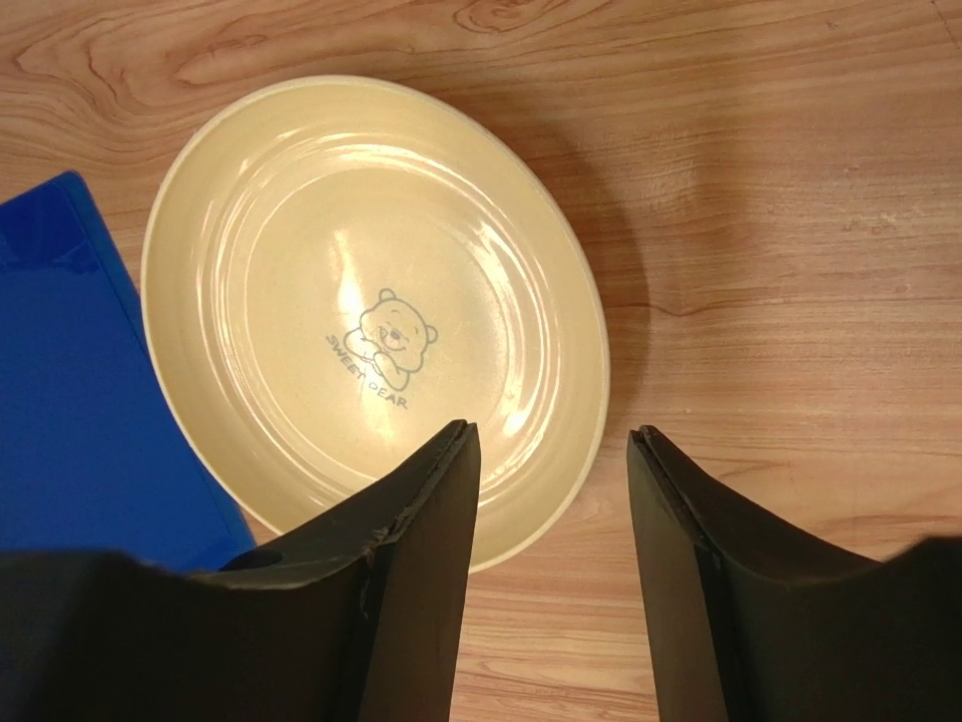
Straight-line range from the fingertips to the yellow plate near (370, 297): 14.0 cm.
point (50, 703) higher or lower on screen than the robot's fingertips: Lower.
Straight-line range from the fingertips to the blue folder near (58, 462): 33.4 cm.
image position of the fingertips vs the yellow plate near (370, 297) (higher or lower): Lower.
